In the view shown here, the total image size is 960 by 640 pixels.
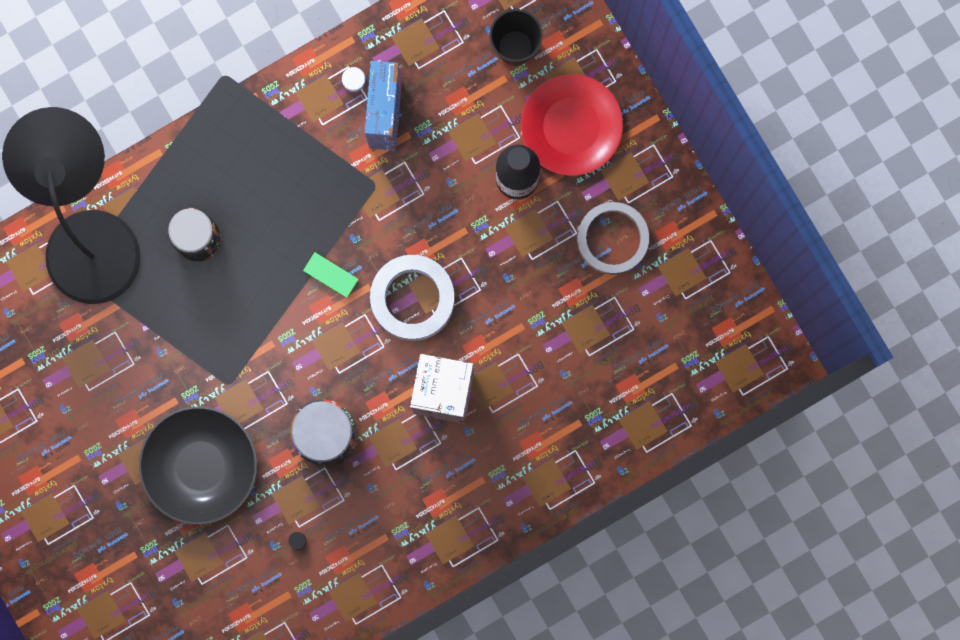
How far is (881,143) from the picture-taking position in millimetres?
5268

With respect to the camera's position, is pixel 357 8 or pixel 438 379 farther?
pixel 357 8

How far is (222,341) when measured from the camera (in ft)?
14.89

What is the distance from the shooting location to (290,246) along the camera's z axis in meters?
4.55

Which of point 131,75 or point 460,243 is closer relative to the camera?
point 460,243

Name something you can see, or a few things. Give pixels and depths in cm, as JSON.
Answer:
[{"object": "cup", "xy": [516, 36], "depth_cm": 456.6}, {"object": "jar", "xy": [323, 433], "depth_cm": 440.2}]

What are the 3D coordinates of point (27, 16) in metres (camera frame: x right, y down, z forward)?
(-0.732, -0.491, 5.288)

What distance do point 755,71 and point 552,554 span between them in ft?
4.81

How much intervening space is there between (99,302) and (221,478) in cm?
29.7

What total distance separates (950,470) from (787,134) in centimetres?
59.9

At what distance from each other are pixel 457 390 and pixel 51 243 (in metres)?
0.64

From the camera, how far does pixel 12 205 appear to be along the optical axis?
526.6 centimetres

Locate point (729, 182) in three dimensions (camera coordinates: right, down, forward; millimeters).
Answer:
(335, -185, 4390)

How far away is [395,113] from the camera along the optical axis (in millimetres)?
4436

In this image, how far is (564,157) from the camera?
455.0cm

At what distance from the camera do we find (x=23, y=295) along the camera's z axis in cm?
454.7

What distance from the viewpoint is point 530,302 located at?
14.907ft
